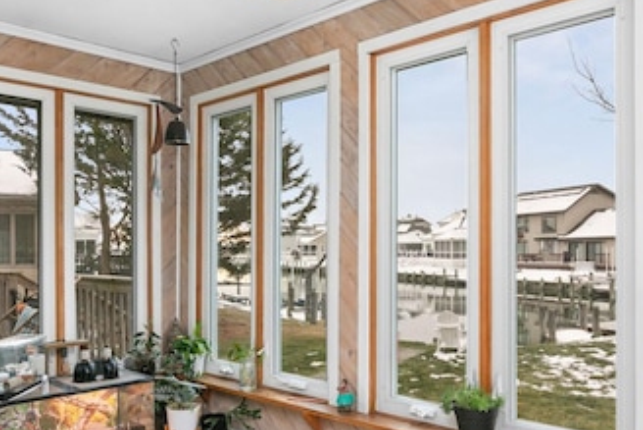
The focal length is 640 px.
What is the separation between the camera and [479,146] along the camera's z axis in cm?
303

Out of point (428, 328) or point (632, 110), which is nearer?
point (632, 110)

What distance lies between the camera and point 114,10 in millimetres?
3654

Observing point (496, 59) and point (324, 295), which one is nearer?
point (496, 59)

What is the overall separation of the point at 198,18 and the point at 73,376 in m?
2.23

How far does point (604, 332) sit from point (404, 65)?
1.64 m

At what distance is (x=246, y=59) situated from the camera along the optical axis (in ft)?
13.9

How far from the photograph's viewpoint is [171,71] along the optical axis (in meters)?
4.66

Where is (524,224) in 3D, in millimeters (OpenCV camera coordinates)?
(913, 48, 2919)

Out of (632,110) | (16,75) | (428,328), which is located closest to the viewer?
(632,110)

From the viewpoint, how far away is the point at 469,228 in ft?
10.0

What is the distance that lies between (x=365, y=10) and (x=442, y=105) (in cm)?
71

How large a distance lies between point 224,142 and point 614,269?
8.86 feet

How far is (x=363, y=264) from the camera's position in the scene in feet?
11.2

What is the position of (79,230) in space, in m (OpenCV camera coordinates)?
(-1.60, 0.11, 4.14)

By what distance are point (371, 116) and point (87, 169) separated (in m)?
2.00

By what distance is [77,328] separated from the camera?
4.06m

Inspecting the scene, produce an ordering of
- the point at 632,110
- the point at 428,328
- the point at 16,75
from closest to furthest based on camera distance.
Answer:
the point at 632,110
the point at 428,328
the point at 16,75

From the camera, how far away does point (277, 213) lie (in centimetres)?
404

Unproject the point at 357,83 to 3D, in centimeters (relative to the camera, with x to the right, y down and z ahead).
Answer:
(19, -71, 353)

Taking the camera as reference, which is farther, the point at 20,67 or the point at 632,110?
the point at 20,67

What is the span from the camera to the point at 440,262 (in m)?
3.21

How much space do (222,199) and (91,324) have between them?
122 cm
